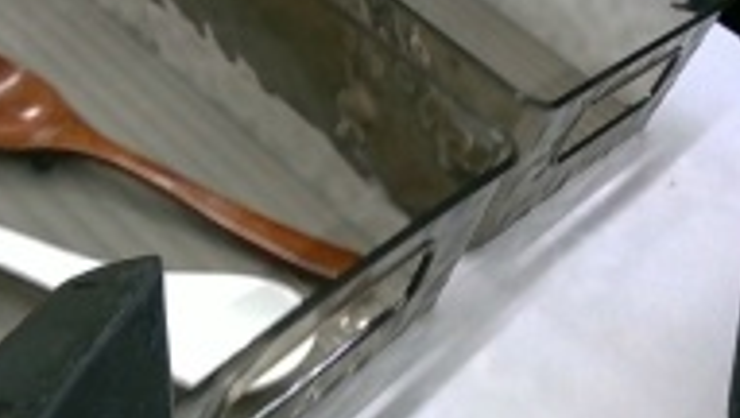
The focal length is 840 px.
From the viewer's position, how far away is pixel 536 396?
11.22 inches

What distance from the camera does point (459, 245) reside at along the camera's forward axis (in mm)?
265

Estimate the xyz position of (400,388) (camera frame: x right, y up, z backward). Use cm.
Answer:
(1.0, -5.9, -27.4)

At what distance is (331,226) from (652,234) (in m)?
0.142

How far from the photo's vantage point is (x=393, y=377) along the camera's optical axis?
27.7 centimetres

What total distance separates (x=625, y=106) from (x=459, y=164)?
0.127 metres

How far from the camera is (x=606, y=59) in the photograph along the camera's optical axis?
0.413 metres

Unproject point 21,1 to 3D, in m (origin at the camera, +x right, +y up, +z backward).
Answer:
(-0.145, 0.086, -0.356)

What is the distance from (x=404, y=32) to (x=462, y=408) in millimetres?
127

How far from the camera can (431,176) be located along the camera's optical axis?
0.278 m

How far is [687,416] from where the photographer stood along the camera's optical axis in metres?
0.295

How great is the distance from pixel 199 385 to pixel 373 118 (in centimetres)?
13.9

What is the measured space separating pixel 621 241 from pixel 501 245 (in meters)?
0.057

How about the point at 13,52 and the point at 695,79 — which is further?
the point at 695,79

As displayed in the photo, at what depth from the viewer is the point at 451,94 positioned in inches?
10.21

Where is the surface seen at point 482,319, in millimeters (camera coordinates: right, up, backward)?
(41, -40, -302)

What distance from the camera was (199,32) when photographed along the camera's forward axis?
0.333 m

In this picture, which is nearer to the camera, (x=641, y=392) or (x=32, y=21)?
(x=641, y=392)

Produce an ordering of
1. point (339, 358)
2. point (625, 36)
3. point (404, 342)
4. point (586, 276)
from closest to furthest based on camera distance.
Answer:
point (339, 358)
point (404, 342)
point (586, 276)
point (625, 36)

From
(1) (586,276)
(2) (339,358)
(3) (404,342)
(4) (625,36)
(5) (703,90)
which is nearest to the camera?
(2) (339,358)

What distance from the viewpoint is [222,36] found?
12.79 inches

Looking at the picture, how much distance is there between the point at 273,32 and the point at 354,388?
129mm
